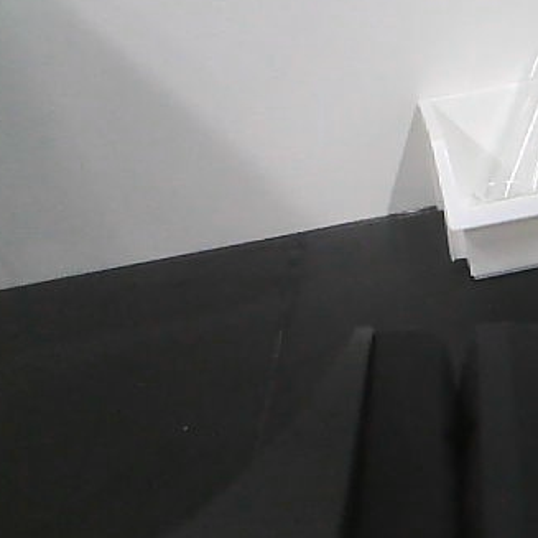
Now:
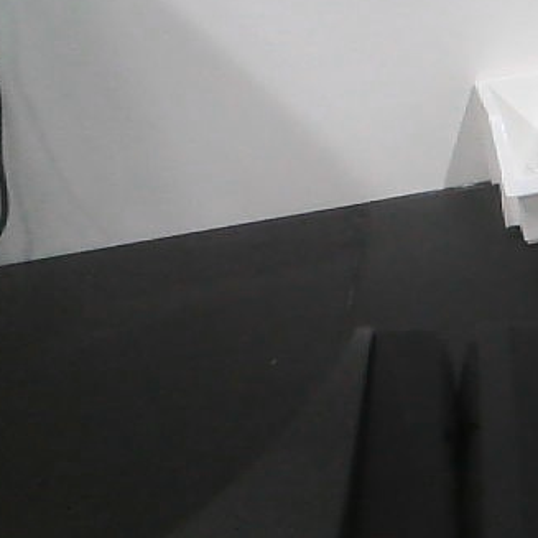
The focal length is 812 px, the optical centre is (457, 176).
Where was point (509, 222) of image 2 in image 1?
[455, 255]
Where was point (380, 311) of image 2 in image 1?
[311, 361]
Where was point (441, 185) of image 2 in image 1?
[384, 211]
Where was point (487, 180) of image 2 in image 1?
[433, 205]
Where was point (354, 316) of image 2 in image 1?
[281, 367]
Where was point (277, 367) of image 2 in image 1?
[189, 432]
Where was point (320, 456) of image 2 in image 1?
on the gripper
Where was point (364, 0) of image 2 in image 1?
[297, 15]
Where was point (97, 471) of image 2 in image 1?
out of view
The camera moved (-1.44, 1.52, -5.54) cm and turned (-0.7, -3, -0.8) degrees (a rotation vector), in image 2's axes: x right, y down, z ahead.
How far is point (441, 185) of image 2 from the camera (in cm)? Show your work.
Match in image 1: (384, 211)
Lens distortion: small
With the camera's turn undone = (384, 211) rotated by (0.7, 3, 0.8) degrees = (426, 200)
Shift in x = 426 − 441 = -15 px
Pixels from centre = 426 − 457 = -31 px
Depth = (focal length × move right − pixels from centre × move ahead) / shift = (812 × (-1.44) − (-31) × (-5.54)) / (-15) = (-1169.28 − 171.74) / (-15) = -1341.02 / (-15) = 89.4 cm
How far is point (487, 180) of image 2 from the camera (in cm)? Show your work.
Match in image 1: (433, 205)
Lens distortion: small
With the camera's turn undone = (433, 205) rotated by (0.7, 3, 0.8) degrees = (475, 195)
Shift in y = 195 − 180 = 15 px
Pixels from centre = 195 − 176 = 19 px
Depth = (focal length × move down − pixels from centre × move ahead) / shift = (812 × 1.52 − 19 × (-5.54)) / 15 = (1234.24 − (-105.26)) / 15 = 1339.5 / 15 = 89.3 cm
